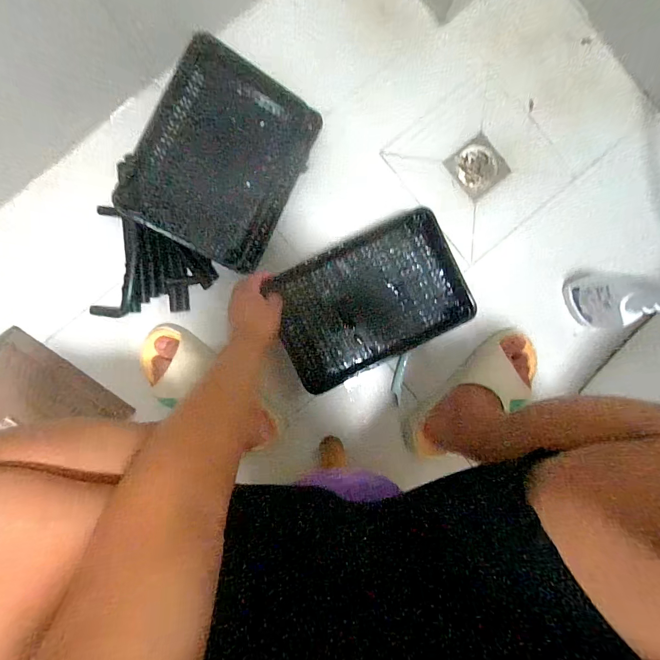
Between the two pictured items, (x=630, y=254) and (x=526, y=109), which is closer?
(x=630, y=254)

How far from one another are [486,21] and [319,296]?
1.956ft

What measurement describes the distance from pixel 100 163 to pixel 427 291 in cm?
65.3

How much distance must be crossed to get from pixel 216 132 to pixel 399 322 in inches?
18.15

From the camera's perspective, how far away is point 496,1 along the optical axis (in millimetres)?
675

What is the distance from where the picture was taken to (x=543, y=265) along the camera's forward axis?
767 mm

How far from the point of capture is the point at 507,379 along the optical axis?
679 millimetres

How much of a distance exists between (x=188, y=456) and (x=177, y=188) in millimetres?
463

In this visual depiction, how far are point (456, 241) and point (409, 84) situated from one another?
31.5 cm

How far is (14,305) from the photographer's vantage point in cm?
75.0

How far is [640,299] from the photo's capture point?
582mm

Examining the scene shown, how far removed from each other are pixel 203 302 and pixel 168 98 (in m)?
0.337

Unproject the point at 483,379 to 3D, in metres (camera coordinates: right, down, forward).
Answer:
(0.294, 0.096, 0.702)

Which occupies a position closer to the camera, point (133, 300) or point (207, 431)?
point (207, 431)

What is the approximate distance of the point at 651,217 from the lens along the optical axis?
2.004 feet

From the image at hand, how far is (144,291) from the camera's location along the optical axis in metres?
0.675

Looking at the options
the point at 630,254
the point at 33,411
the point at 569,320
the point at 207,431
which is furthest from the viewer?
the point at 569,320

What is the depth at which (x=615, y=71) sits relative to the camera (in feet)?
2.226

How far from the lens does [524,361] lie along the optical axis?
2.239 feet

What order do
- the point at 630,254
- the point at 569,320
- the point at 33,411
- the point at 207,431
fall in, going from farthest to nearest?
the point at 569,320 > the point at 33,411 > the point at 630,254 > the point at 207,431

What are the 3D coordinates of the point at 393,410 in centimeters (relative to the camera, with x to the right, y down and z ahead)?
(12.4, 15.6, 71.3)

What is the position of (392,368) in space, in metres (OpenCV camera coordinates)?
(0.121, 0.075, 0.714)

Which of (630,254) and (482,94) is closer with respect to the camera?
(630,254)
